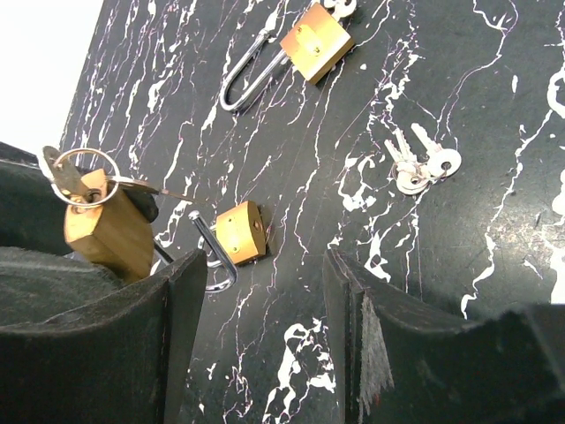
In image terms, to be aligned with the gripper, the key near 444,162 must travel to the left.
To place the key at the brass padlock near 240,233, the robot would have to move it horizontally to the left in the image.
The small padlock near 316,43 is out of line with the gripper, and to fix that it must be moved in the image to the left.
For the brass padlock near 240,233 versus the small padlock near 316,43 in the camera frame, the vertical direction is down.
